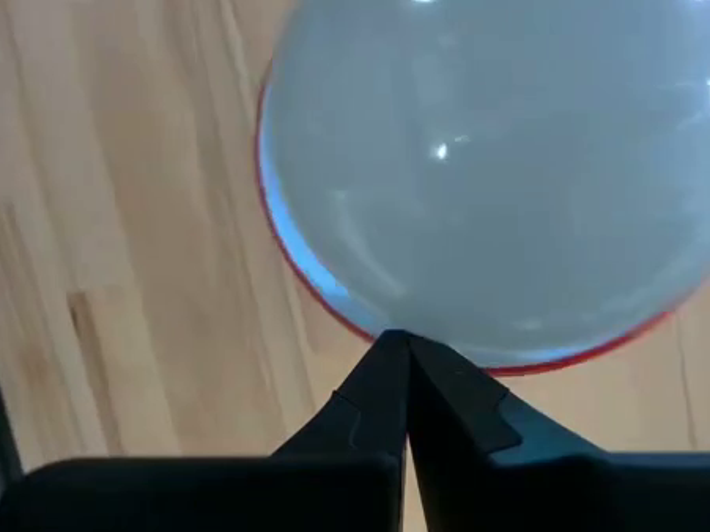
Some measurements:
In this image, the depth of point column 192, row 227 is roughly 28.6 cm.
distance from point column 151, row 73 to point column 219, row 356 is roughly 16.0 cm
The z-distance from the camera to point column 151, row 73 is 28.0 cm.
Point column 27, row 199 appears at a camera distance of 30.2 cm.
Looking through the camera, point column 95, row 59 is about 28.5 cm away.
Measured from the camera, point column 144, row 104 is 28.3 cm away.
